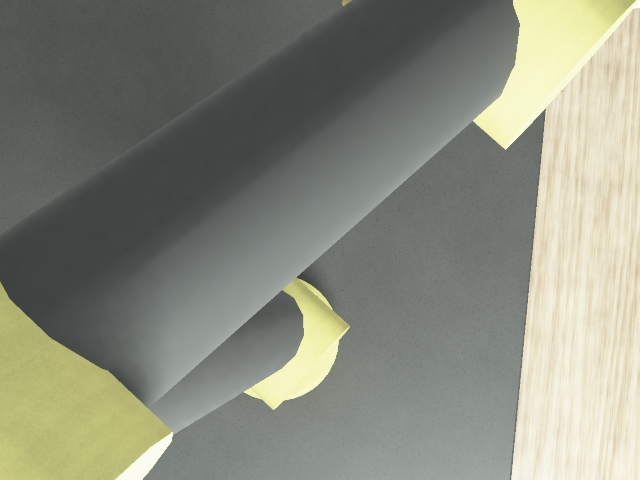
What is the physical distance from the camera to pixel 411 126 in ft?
1.372

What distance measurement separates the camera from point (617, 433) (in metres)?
1.790

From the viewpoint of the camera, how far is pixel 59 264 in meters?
0.320

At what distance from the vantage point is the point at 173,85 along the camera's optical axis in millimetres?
1142

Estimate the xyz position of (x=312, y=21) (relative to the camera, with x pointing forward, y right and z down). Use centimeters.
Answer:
(115.0, -0.7, -21.8)

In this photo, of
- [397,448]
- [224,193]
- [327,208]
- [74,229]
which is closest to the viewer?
[74,229]

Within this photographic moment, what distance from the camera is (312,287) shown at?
108.1cm

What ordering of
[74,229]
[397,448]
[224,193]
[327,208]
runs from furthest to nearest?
[397,448] > [327,208] > [224,193] > [74,229]

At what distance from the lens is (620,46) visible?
187.5 cm

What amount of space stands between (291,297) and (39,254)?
56.3 cm

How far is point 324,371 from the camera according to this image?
1.068 metres

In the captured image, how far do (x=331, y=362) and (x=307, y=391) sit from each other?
35 mm

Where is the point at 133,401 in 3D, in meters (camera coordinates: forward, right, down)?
(0.313, -0.051, 0.044)

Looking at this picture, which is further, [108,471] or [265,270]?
[265,270]

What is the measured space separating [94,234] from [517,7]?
8.67 inches

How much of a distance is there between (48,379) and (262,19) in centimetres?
89.5

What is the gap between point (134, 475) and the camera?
0.319 metres

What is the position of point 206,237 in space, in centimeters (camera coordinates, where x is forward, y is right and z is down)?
(34.7, -3.4, -0.1)

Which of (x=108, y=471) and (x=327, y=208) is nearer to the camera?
(x=108, y=471)

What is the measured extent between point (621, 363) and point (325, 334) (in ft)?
3.413

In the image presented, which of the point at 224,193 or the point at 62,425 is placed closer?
the point at 62,425

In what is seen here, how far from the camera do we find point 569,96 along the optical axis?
6.115ft

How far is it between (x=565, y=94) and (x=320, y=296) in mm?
927
